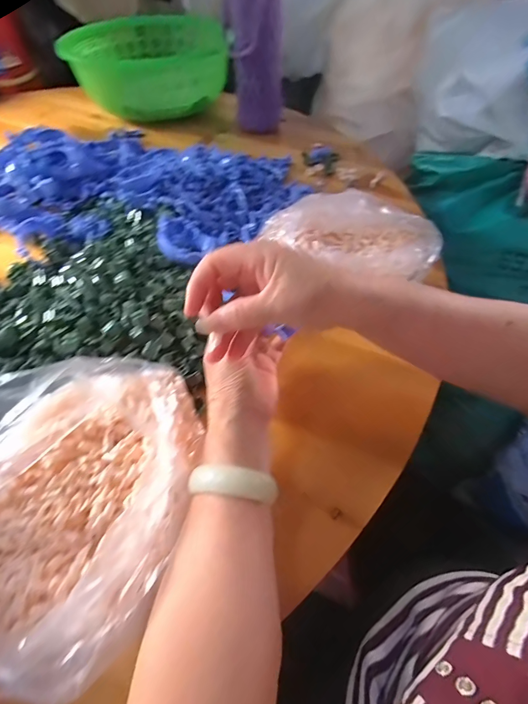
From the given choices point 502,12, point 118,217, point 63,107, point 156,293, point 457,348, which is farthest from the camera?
point 63,107

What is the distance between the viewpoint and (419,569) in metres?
0.66

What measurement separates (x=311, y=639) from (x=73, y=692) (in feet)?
1.14

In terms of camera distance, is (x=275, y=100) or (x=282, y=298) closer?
(x=282, y=298)

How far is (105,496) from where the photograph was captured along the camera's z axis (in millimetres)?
284

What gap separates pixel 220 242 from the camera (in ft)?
1.55

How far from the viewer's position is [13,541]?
25.9 centimetres

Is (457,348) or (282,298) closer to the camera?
(282,298)

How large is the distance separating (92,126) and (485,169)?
0.82m

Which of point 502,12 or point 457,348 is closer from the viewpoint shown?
point 457,348

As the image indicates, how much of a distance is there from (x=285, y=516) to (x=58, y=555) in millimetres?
178

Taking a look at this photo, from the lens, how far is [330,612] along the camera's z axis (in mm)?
485

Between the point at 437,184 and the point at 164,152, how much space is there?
0.50 meters

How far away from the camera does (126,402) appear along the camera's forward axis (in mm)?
324

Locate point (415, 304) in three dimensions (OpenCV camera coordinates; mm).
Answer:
(109, -34, 250)

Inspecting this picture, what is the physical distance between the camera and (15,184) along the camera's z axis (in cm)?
52.6

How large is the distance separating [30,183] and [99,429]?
0.43m

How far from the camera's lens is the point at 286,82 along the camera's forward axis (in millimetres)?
1108

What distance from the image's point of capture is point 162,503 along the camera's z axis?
272 millimetres

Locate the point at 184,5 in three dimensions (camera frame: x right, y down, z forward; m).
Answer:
(-0.328, -1.437, 1.437)

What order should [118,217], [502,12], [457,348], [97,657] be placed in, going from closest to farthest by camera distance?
[97,657] → [457,348] → [118,217] → [502,12]

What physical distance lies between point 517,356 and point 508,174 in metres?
0.51

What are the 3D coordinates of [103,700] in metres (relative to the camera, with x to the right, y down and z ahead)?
(-0.108, 0.235, 0.234)
